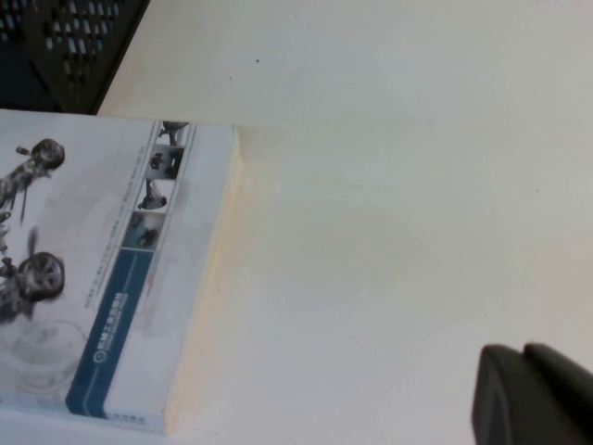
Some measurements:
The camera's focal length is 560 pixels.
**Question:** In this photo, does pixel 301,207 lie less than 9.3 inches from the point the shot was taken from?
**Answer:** No

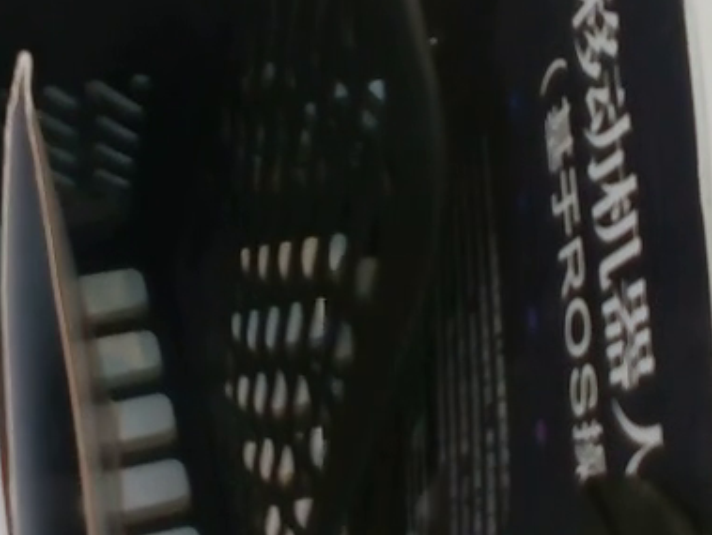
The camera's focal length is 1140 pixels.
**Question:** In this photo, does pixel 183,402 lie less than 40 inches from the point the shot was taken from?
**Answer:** Yes

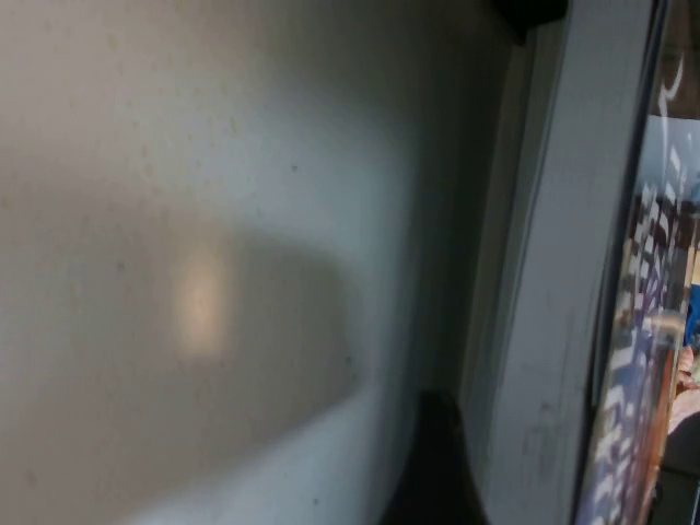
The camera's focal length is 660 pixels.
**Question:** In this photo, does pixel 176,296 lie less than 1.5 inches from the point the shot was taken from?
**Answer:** No

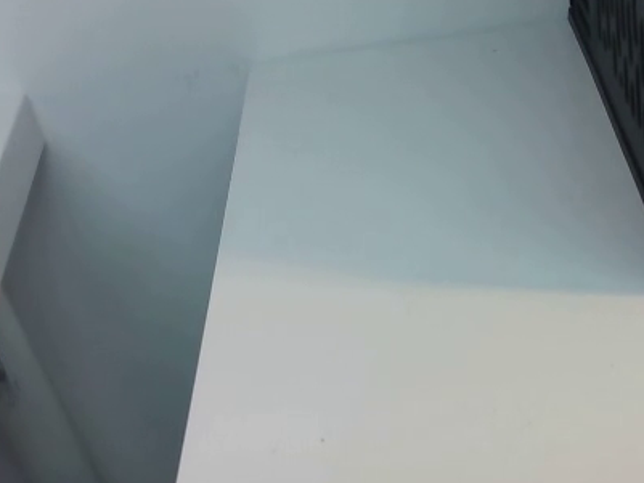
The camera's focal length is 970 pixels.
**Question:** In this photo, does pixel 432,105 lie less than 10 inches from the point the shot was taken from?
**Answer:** No

